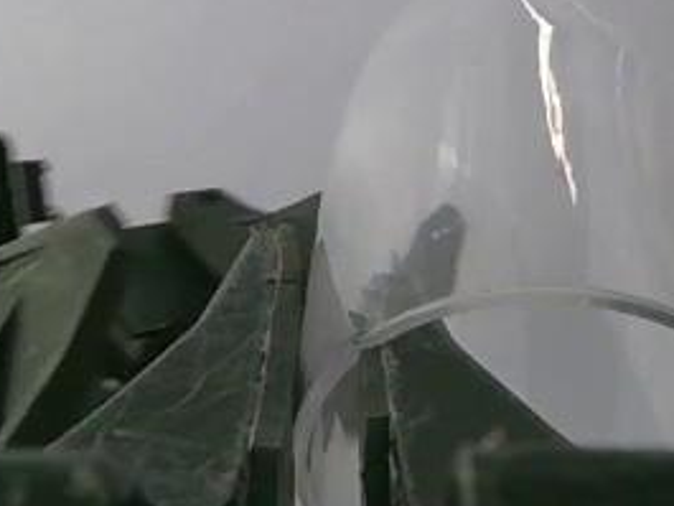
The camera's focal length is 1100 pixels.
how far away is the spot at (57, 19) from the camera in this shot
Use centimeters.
59.9 centimeters

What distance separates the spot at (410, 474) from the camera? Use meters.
0.076 meters

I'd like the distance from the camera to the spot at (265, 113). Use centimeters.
62.4 centimeters

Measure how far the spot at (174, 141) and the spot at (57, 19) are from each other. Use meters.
0.094 meters

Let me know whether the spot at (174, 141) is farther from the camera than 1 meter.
no

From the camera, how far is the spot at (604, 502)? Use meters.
0.035 meters

